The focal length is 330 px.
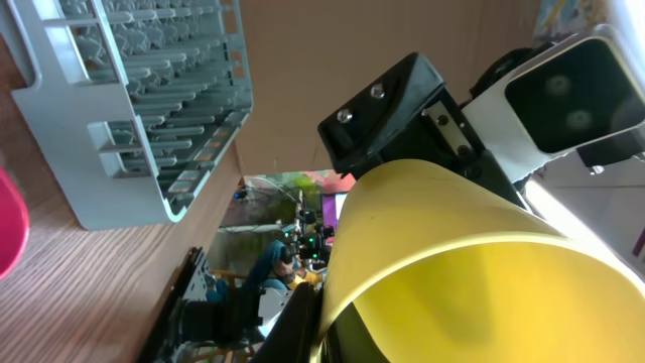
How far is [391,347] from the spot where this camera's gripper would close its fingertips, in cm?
5.0

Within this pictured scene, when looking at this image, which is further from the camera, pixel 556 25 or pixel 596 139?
pixel 556 25

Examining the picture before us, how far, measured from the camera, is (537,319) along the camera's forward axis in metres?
0.10

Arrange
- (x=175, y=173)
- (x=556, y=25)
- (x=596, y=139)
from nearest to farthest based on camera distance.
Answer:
(x=596, y=139) → (x=175, y=173) → (x=556, y=25)

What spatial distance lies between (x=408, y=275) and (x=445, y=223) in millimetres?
71

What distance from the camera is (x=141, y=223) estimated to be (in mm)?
366

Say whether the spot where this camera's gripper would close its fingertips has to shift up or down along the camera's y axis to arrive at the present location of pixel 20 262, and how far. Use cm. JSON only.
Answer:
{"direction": "down", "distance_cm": 3.8}

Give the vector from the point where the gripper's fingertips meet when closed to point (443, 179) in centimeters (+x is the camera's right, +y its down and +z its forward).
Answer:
(4.2, -3.5, 1.6)

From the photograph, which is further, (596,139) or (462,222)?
(596,139)

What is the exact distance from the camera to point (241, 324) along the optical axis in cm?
49.9

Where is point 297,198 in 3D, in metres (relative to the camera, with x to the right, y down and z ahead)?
(-0.201, 0.122, 2.586)

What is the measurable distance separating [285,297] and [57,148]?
35.4 cm

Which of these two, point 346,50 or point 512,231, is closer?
point 512,231

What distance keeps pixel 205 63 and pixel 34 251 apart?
45.1 centimetres

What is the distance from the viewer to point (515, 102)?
0.16 meters

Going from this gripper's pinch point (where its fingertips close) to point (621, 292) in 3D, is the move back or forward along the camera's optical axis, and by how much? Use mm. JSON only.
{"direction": "back", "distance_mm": 18}

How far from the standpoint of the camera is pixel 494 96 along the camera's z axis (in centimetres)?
16.8

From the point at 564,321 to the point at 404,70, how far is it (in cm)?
11.2

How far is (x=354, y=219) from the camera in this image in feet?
0.35

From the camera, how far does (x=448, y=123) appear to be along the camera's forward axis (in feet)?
0.57

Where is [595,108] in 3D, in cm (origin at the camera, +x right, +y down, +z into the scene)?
(12.0, -3.3, 14.3)

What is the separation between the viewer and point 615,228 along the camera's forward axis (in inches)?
104.07

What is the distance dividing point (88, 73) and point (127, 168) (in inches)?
3.83

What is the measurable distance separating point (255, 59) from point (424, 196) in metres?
0.83

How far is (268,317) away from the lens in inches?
19.61

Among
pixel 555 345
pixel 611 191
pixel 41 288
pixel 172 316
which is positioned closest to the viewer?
pixel 555 345

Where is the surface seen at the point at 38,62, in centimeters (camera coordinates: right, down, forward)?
(-24.4, -10.4, 27.8)
